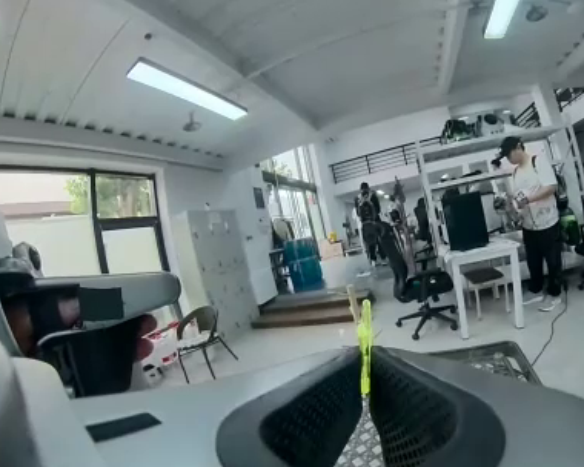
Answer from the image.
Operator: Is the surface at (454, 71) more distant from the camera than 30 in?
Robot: yes
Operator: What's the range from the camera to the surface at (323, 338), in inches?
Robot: around 90.1 in
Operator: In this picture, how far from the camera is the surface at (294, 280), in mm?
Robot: around 4149 mm
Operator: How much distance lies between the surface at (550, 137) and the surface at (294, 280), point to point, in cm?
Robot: around 447.4 cm
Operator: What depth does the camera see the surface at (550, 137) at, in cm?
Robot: around 152.4 cm
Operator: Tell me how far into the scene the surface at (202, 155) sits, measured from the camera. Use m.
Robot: around 3.473 m
